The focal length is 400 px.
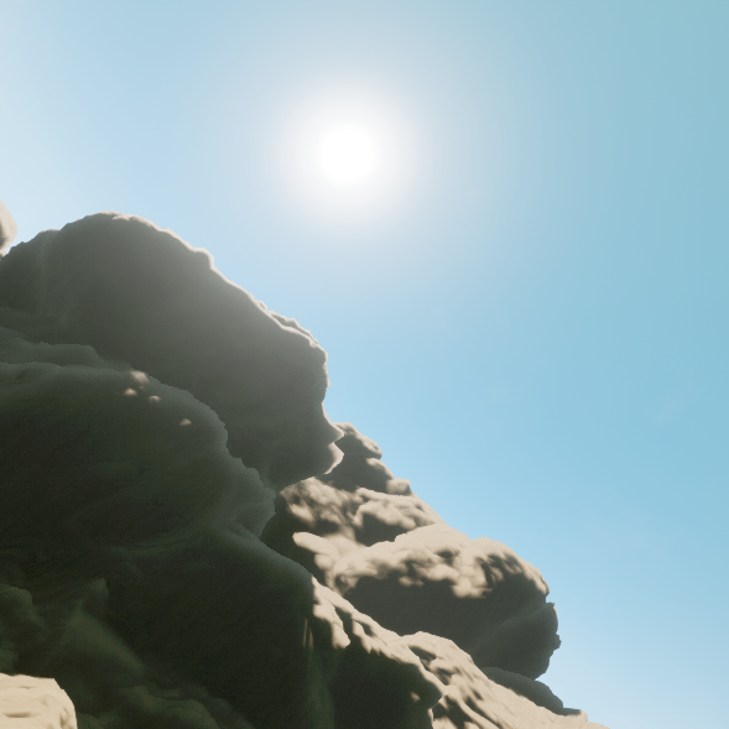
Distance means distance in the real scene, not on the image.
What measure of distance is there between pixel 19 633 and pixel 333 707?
2406 cm

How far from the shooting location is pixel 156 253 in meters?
48.5

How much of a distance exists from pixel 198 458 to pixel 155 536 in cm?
597

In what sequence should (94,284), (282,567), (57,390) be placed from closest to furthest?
(57,390), (282,567), (94,284)

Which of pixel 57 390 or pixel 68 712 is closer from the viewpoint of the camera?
pixel 68 712

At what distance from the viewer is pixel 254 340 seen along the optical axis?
165 ft

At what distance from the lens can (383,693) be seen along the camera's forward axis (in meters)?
33.9

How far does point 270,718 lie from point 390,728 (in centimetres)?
1381

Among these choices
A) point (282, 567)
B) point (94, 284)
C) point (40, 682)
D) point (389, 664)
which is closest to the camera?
point (40, 682)

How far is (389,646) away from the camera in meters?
35.9

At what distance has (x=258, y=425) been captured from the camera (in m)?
54.9

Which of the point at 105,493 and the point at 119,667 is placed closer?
the point at 119,667

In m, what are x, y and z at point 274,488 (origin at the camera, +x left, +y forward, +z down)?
(12.59, 54.71, 17.19)

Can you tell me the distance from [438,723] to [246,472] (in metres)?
44.8

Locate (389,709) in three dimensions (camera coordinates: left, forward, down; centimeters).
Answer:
(-204, 3333, 2925)

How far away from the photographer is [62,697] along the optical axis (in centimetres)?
1457

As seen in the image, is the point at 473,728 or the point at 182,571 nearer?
the point at 182,571

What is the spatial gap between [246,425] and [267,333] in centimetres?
1254

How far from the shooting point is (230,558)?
3057 centimetres

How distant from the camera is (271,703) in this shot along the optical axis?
26150mm

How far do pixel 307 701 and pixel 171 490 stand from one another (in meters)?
17.3

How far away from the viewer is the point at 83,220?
4672cm

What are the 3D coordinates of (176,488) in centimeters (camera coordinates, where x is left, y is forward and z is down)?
(1319, 2762, 868)
